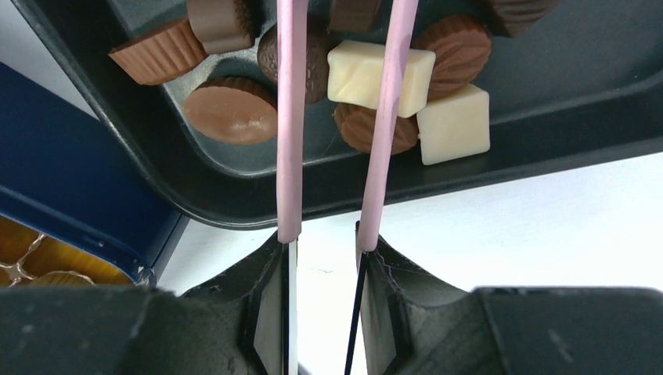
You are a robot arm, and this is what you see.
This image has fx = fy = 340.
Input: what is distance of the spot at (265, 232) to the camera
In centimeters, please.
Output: Approximately 19.6 centimeters.
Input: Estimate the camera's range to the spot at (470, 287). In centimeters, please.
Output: I'd say 22.3 centimeters.
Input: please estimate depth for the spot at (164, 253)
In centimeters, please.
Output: Roughly 14.6 centimeters.
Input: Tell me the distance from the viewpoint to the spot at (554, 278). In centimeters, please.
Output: It's 21.6 centimeters away.
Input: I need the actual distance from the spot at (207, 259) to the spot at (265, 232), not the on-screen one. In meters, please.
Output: I'd say 0.047 meters.
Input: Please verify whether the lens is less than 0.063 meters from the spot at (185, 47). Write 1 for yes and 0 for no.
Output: 0
